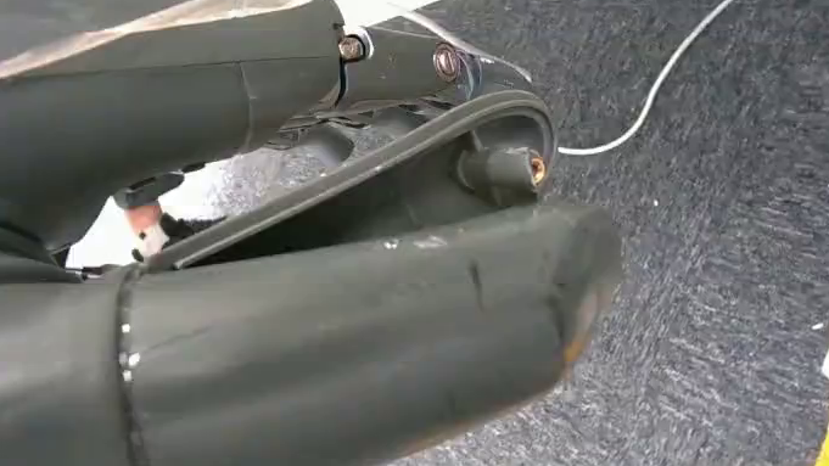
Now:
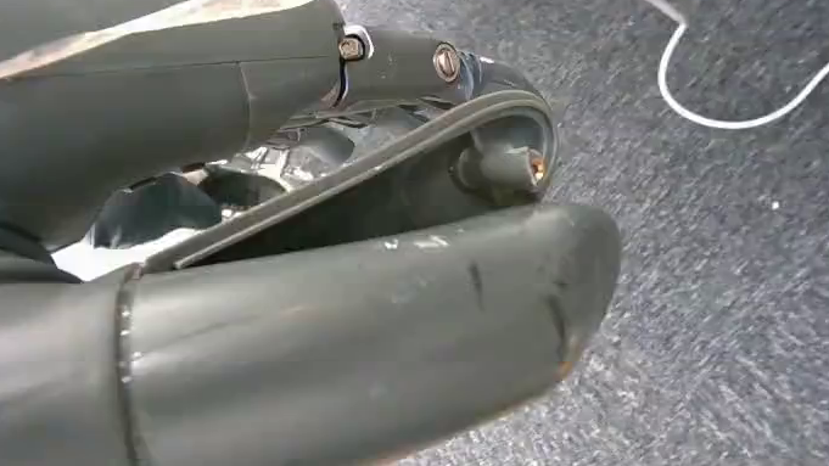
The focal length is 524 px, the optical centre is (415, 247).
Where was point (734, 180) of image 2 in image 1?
[617, 192]
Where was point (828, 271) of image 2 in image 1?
[714, 243]
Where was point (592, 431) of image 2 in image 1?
[571, 453]
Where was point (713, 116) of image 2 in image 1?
[584, 146]
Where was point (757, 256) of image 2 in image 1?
[656, 248]
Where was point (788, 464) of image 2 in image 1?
[743, 420]
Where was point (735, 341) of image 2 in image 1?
[664, 326]
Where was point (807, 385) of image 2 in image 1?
[733, 343]
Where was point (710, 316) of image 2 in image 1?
[636, 312]
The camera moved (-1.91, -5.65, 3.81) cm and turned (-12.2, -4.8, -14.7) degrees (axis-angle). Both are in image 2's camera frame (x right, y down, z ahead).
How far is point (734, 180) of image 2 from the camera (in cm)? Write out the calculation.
Match in image 1: (617, 192)
Lens distortion: small
Corrected for the turn = (617, 192) rotated by (12.2, 4.8, 14.7) degrees = (700, 136)
Shift in y = 136 − 180 = -44 px
Pixels from centre = 136 − 247 = -111 px
Depth = (focal length × move down − pixels from centre × move ahead) ÷ shift = (524 × (-5.65) − (-111) × 3.81) ÷ (-44) = (-2960.6 − (-422.91)) ÷ (-44) = -2537.69 ÷ (-44) = 57.7 cm
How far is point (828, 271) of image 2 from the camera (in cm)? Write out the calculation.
Match in image 1: (714, 243)
Lens distortion: small
Corrected for the turn = (714, 243) rotated by (12.2, 4.8, 14.7) degrees = (783, 215)
Shift in y = 215 − 271 = -56 px
Pixels from centre = 215 − 247 = -32 px
Depth = (focal length × move down − pixels from centre × move ahead) ÷ shift = (524 × (-5.65) − (-32) × 3.81) ÷ (-56) = (-2960.6 − (-121.92)) ÷ (-56) = -2838.68 ÷ (-56) = 50.7 cm
